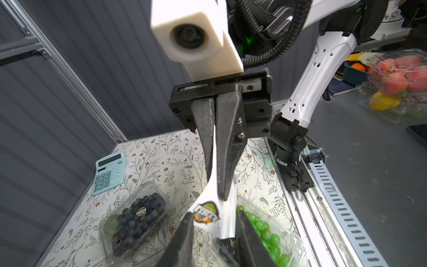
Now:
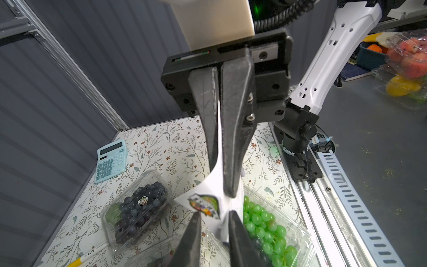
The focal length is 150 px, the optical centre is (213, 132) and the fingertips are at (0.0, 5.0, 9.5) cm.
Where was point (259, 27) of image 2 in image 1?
[247, 63]
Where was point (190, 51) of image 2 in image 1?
[192, 82]
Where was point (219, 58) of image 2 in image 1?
[215, 91]
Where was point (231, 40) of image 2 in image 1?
[225, 75]
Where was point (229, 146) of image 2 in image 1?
[222, 160]
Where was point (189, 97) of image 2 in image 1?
[191, 118]
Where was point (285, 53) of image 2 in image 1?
[266, 86]
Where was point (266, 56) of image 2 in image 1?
[252, 88]
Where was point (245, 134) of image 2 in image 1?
[236, 149]
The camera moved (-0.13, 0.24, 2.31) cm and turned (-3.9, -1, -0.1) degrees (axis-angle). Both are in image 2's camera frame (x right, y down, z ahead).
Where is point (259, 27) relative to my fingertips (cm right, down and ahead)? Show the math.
Match in image 1: (247, 63)
Lens distortion: small, but non-square pixels can throw off triangulation
Depth by eye ≈ 12.3 cm
Right of the camera ≈ 3.8 cm
Down from the camera ≈ -8.1 cm
Offset = (right, down, depth) - fingertips = (3.8, -8.1, 12.3) - (0.0, 5.0, 9.5) = (3.8, -13.1, 2.8) cm
Would closing now pinch that exact spot? no
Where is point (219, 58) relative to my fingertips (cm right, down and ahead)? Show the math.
Match in image 1: (215, 91)
Lens distortion: small, but non-square pixels can throw off triangulation
Depth by eye ≈ 10.4 cm
Right of the camera ≈ 0.4 cm
Down from the camera ≈ -4.8 cm
Offset = (right, down, depth) - fingertips = (0.4, -4.8, 10.4) - (0.0, 5.0, 9.5) = (0.4, -9.8, 0.9) cm
Would closing now pinch that exact spot? no
